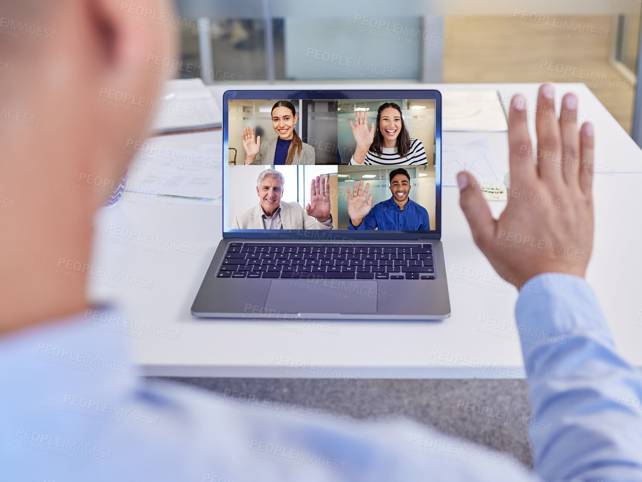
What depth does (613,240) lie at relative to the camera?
99cm

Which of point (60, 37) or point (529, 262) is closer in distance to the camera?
point (60, 37)

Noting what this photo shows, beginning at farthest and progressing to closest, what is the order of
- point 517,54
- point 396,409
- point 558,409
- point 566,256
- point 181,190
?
point 517,54, point 396,409, point 181,190, point 566,256, point 558,409

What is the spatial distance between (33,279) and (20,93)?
4.0 inches

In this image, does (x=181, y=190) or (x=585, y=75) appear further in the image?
(x=585, y=75)

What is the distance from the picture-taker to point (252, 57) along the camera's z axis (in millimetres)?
2988

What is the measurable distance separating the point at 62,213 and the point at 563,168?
65 cm

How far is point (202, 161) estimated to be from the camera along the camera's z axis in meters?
1.35

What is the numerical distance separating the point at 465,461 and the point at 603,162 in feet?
3.16

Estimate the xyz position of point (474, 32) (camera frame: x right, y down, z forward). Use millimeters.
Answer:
(1370, -1861, 5354)

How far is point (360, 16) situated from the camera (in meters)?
2.79

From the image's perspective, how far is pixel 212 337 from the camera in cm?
79

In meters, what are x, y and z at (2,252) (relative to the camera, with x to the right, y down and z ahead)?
(-0.17, 0.01, 0.32)

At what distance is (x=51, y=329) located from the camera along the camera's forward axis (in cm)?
35

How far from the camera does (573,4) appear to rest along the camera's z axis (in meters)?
2.59

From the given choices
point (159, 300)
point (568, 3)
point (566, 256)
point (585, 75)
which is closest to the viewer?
point (566, 256)

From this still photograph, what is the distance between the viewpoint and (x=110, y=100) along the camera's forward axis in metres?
0.32

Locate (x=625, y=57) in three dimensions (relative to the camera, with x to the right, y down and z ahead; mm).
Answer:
(1864, -1119, 3671)

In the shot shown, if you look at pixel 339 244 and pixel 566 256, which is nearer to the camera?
pixel 566 256

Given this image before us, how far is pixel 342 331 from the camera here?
797 mm

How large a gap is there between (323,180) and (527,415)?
101 cm

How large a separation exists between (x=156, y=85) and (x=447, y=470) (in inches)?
13.2

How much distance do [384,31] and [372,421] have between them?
2036 mm
